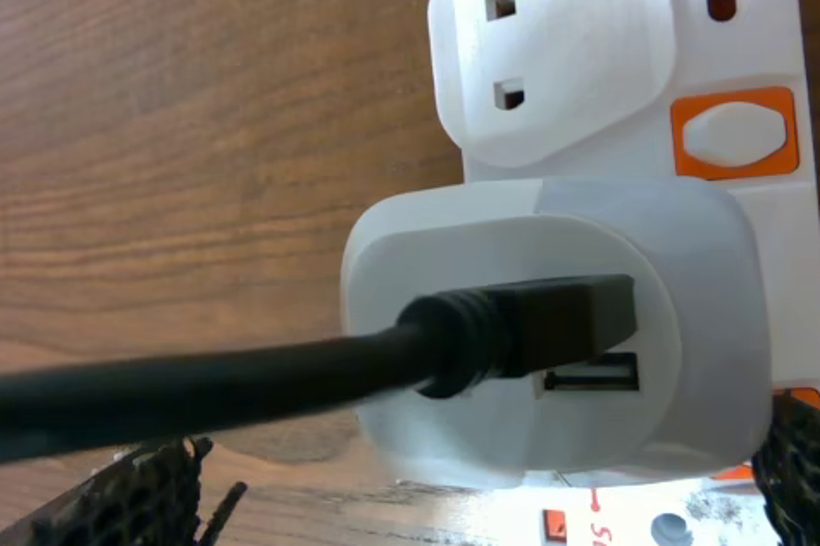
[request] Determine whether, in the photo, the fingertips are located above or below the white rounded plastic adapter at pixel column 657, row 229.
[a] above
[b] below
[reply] b
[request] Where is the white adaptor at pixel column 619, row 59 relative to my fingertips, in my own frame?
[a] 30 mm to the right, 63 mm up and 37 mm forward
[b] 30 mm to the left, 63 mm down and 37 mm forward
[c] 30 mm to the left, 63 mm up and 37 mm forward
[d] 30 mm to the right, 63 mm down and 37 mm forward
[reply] a
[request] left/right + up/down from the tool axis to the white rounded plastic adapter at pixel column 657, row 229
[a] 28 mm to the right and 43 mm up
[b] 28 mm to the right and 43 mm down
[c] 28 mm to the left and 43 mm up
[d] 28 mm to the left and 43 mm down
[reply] a
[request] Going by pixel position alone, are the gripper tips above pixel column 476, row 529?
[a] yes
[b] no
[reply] a
